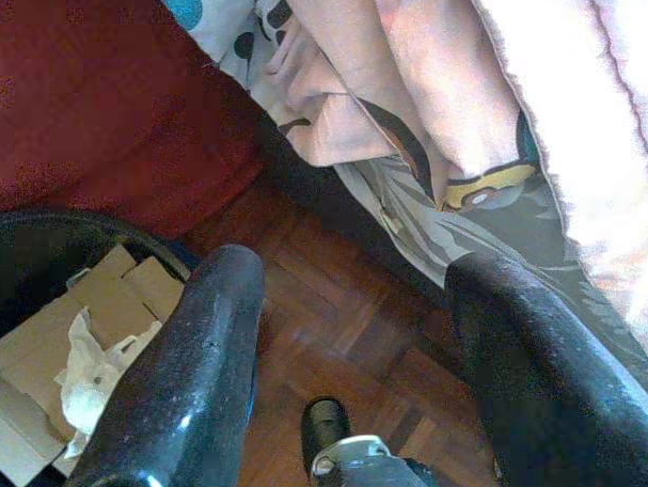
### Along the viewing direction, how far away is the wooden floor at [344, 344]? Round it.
Around 65 centimeters.

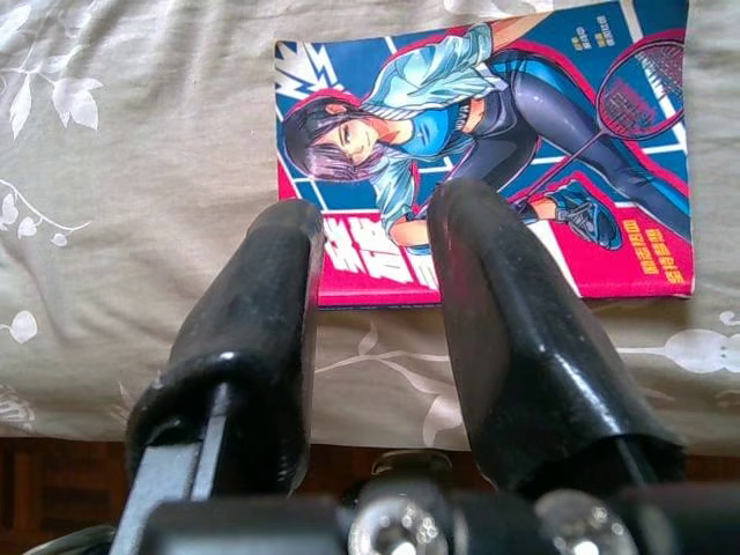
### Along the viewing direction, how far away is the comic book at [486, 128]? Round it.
Around 25 centimeters.

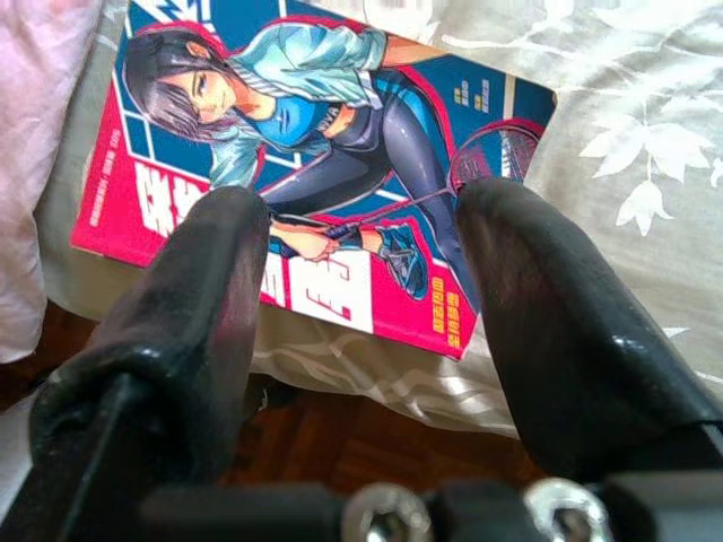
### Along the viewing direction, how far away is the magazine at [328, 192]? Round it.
Around 23 centimeters.

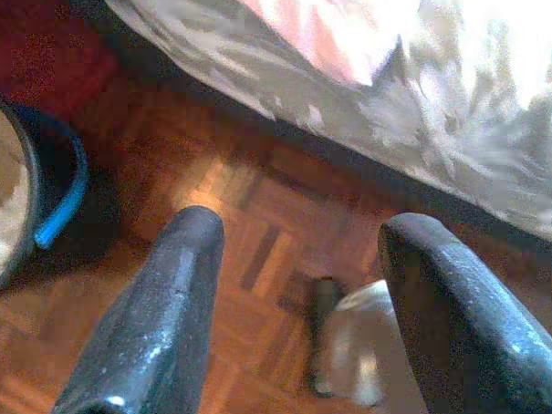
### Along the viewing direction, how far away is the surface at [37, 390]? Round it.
Around 69 centimeters.

